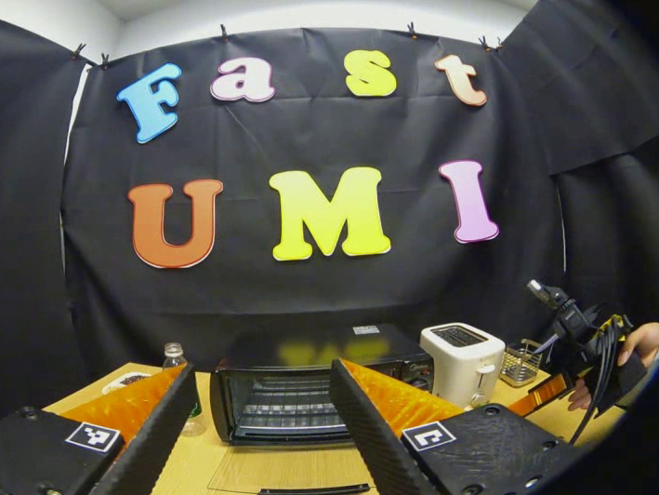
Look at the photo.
[INFO] range the surface at 440,102 to the surface at 436,405: 1.084 m.
[INFO] estimated depth of the surface at 74,107: 0.709 m.
[INFO] depth reading for the surface at 436,202: 0.871 m.
